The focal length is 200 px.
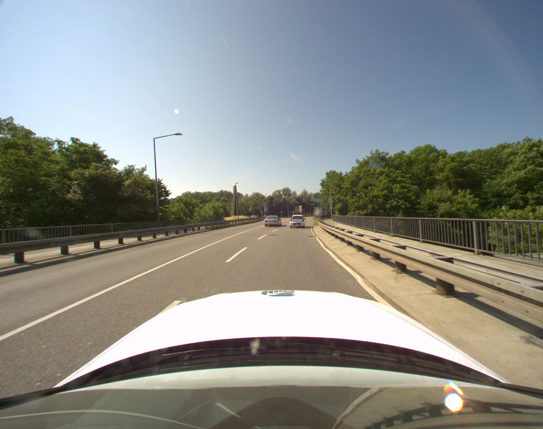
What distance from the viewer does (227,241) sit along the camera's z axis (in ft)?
38.2

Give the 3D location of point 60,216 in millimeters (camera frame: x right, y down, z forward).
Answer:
(-14839, 195, 13998)

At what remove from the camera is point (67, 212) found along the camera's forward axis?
14097mm

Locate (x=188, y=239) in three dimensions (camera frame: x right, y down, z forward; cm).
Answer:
(-556, 165, 1301)

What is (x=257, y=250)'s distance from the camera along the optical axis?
8.49 m

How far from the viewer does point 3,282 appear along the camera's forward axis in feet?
15.7

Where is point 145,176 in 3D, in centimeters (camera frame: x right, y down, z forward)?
(-1194, -337, 1871)

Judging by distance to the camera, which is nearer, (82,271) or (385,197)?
(82,271)

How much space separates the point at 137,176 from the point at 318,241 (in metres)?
16.4

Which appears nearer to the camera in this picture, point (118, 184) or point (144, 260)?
point (144, 260)

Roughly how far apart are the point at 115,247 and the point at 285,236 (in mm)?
9325

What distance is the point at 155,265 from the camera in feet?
20.4

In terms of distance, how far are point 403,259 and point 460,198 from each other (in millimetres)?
41848

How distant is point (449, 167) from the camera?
41.4 metres

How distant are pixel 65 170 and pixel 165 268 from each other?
61.9ft

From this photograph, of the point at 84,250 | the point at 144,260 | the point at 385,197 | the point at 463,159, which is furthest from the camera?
the point at 463,159

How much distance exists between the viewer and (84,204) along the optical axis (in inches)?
596

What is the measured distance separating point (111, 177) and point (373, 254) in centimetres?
2080

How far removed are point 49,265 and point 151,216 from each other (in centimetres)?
1416

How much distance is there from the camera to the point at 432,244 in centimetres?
758

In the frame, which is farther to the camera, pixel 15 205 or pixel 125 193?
pixel 125 193

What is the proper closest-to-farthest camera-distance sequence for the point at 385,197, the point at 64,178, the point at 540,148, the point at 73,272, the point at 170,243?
the point at 73,272
the point at 170,243
the point at 64,178
the point at 385,197
the point at 540,148

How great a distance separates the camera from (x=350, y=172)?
4452 centimetres
